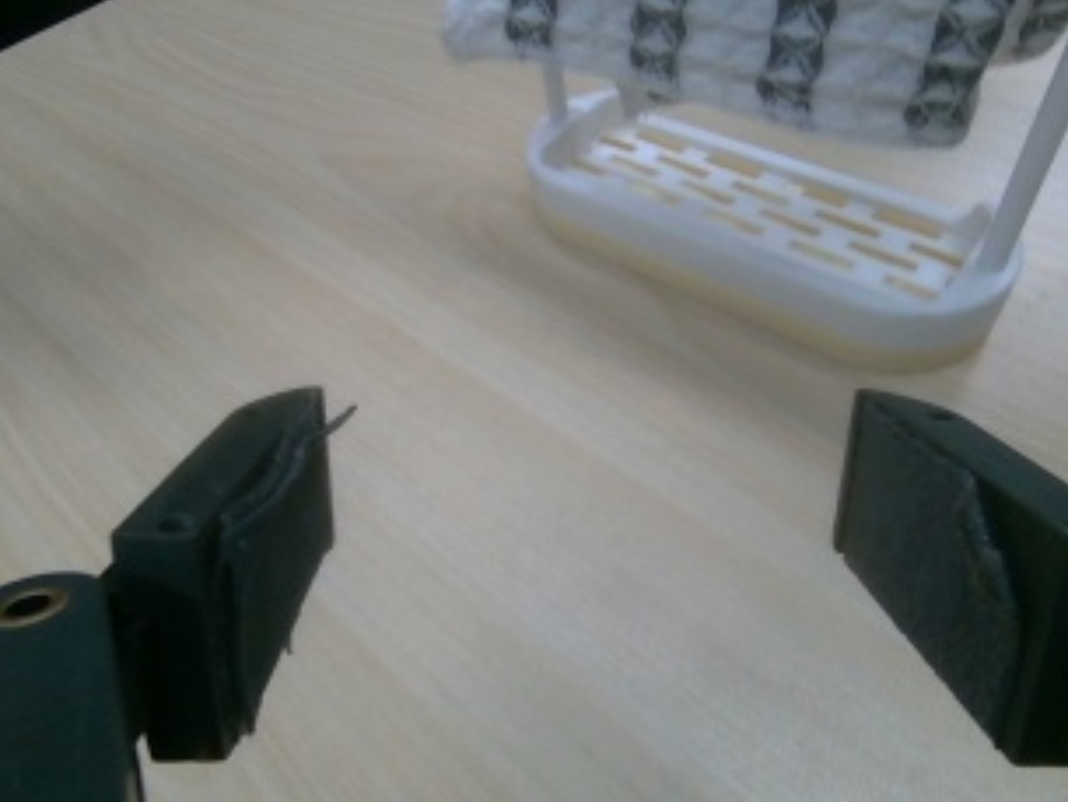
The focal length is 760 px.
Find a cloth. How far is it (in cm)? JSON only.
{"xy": [838, 47], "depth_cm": 17.8}
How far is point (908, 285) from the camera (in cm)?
23.0
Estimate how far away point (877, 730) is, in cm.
16.6
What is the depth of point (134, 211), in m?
0.339
